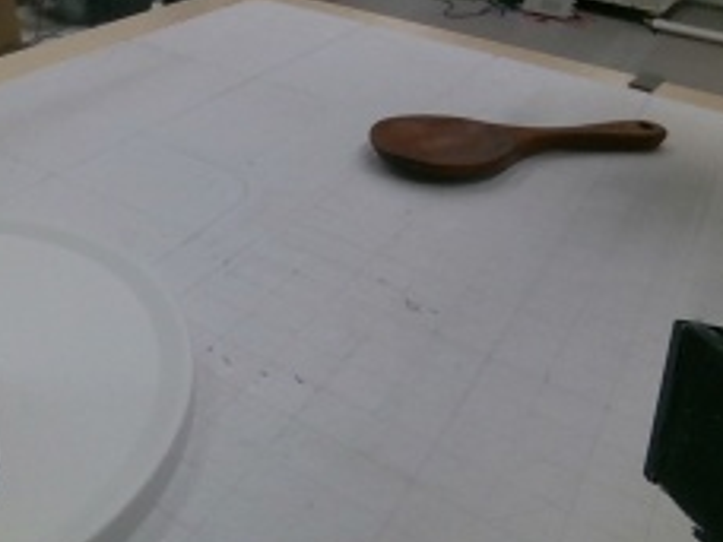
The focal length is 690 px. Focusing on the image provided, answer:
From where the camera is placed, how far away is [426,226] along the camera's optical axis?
382 millimetres

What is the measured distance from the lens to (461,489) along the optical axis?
0.765ft

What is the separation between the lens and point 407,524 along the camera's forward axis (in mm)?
217

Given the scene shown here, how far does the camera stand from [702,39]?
127.90 inches

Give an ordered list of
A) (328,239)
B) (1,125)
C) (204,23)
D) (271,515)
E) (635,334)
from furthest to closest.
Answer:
(204,23)
(1,125)
(328,239)
(635,334)
(271,515)

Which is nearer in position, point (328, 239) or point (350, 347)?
point (350, 347)

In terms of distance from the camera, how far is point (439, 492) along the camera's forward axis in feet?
0.756

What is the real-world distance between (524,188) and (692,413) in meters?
0.361

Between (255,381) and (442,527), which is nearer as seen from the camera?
(442,527)

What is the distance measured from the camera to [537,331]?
12.50 inches

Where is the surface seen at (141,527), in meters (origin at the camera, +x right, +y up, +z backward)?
(-0.066, -0.078, -0.196)

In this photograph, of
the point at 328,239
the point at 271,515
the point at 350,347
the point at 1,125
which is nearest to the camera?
the point at 271,515

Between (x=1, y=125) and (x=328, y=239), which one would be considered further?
(x=1, y=125)

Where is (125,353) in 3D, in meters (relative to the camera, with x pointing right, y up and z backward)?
(-0.088, -0.031, -0.245)

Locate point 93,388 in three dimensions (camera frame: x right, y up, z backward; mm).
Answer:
(-93, -41, -227)

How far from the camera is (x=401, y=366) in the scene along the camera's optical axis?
0.280 meters

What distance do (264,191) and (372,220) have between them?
0.063 m

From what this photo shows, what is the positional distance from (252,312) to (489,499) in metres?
0.123

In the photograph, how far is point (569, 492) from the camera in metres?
0.242

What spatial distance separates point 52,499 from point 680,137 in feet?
1.673

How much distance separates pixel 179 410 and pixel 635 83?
57.1 cm

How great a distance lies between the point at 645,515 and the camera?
0.785 feet

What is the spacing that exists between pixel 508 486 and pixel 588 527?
0.086ft
